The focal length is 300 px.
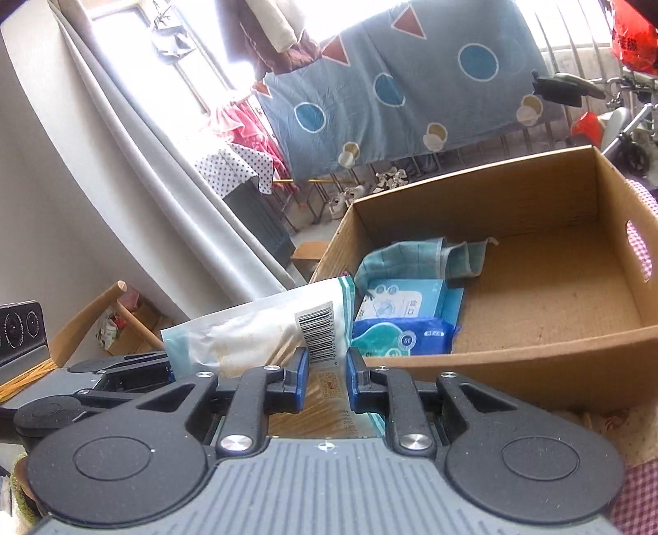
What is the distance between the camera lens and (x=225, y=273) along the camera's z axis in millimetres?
1185

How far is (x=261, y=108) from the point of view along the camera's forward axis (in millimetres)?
1839

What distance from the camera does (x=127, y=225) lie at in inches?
38.80

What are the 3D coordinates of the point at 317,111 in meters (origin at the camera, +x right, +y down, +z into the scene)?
(-0.063, -1.064, 1.728)

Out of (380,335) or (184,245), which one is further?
(184,245)

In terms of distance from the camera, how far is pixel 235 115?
6.235 ft

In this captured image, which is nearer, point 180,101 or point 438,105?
point 438,105

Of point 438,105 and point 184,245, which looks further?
point 438,105

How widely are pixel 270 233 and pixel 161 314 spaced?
72.6 centimetres

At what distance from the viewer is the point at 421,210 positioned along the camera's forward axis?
422 millimetres

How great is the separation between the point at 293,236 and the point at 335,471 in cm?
208.2

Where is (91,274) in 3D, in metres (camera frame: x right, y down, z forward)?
(-1.268, -0.033, 1.297)

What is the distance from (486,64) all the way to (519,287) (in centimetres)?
148.9

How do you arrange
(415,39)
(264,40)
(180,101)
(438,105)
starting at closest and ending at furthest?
(264,40) → (415,39) → (438,105) → (180,101)

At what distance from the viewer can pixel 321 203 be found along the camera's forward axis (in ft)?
7.25

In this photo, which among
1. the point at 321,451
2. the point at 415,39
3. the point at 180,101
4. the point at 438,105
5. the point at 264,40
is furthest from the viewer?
the point at 180,101

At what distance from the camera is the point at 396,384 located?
83 mm

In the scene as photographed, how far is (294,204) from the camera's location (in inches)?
87.93

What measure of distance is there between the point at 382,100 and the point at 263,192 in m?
0.87

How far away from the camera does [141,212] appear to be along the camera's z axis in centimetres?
101.9

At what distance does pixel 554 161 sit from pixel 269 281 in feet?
3.95

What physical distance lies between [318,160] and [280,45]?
99.3 cm

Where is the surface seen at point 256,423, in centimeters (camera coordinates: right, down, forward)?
(-1.6, 3.2, 6.3)
